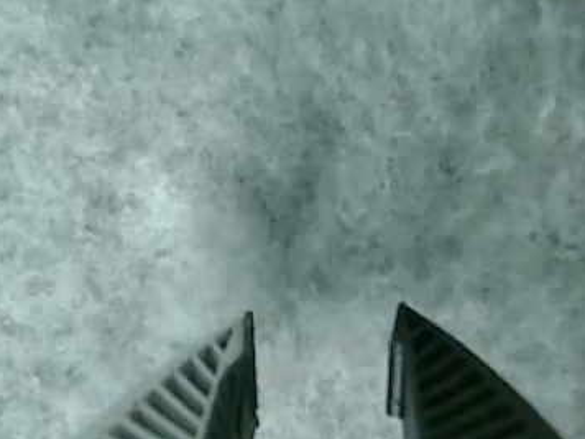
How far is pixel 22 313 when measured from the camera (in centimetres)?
11.9

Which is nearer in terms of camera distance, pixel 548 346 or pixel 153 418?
pixel 153 418

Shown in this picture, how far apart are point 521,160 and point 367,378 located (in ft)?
0.143

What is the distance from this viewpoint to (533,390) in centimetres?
12.5

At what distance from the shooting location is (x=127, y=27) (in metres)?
0.106

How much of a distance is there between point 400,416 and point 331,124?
0.152 ft

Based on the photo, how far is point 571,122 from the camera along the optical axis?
0.367 ft

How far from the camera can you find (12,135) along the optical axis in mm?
110

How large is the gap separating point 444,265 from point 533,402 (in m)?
0.030

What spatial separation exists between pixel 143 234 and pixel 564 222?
0.066 meters

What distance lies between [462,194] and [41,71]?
6.4 cm

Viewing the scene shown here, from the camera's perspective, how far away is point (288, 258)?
11.8cm

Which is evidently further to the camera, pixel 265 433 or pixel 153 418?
pixel 265 433

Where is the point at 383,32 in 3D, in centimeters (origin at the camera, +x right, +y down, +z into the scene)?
(1.3, -2.7, 10.8)

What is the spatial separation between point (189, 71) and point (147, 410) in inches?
1.88

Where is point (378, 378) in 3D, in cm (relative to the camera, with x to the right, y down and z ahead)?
(1.4, 2.7, 12.4)

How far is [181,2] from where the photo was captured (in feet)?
0.347

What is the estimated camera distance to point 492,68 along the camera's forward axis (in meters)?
0.109

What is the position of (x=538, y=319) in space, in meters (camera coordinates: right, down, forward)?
(0.040, 0.016, 0.121)

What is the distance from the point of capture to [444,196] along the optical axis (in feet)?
0.377
